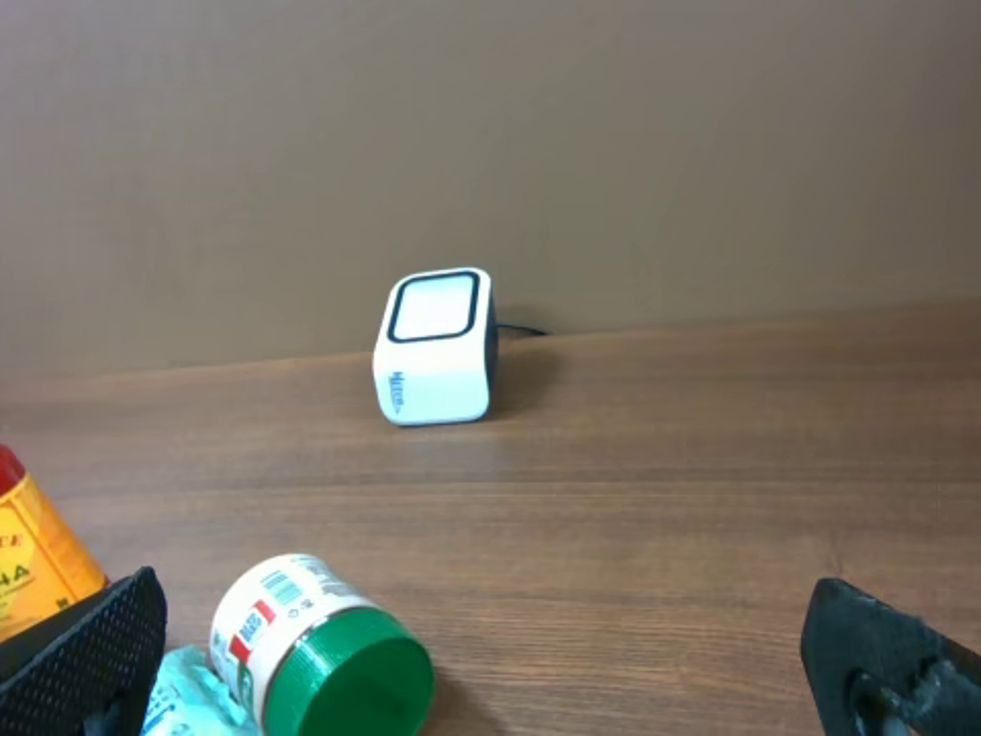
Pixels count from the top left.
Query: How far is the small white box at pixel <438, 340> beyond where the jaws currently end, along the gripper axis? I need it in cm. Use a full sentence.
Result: Along the tool axis, the small white box at pixel <438, 340> sits beyond the tool tip by 39.8 centimeters.
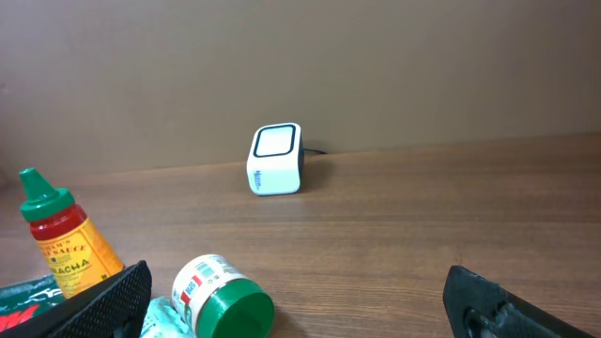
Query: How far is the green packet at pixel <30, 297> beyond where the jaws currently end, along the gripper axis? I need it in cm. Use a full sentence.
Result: Along the tool axis, the green packet at pixel <30, 297> sits beyond the tool tip by 19.2 centimeters.
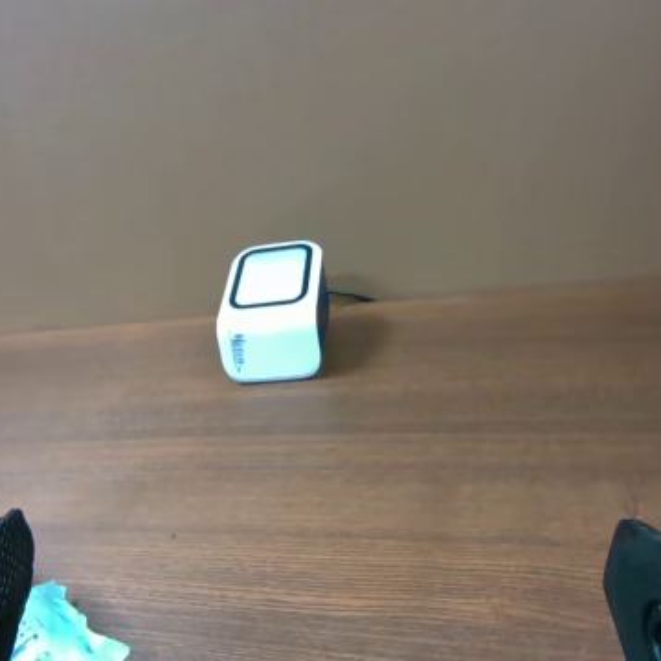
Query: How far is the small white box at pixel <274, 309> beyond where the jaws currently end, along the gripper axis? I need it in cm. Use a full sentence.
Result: Along the tool axis, the small white box at pixel <274, 309> sits beyond the tool tip by 39.4 centimeters.
